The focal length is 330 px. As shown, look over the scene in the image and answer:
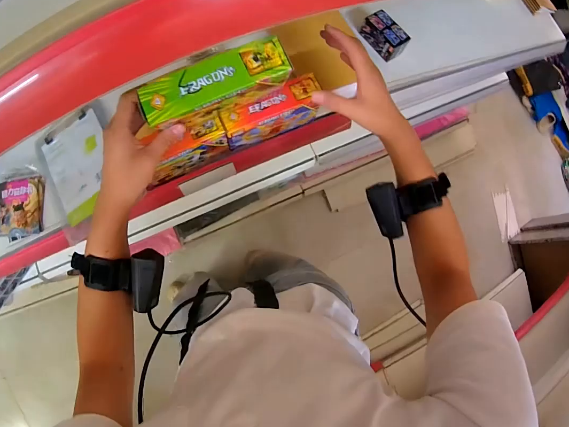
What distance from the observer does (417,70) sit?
0.76 metres

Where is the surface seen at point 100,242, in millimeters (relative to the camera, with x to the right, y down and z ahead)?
(-188, 33, 301)

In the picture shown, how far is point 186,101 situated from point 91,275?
0.679 feet

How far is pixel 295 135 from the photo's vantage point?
53.3cm

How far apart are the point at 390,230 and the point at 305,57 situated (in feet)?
1.06

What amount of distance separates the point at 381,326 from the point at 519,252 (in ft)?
3.10

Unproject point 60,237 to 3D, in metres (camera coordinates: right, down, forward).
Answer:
(-0.368, 0.048, 0.452)

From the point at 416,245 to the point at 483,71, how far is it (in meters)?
0.55

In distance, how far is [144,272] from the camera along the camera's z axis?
1.043ft

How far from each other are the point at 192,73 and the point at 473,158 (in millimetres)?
1594

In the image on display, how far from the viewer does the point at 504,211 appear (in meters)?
1.60

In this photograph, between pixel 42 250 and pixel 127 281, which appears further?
pixel 42 250

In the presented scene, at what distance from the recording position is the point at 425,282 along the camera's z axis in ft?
1.22

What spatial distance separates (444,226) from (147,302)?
34.5cm

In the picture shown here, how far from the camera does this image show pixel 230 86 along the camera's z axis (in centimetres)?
28.4

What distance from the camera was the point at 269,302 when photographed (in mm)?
450

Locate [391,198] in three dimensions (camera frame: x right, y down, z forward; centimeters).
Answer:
(12.8, -1.7, 38.1)

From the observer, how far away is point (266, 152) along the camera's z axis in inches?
20.94

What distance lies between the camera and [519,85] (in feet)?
5.52
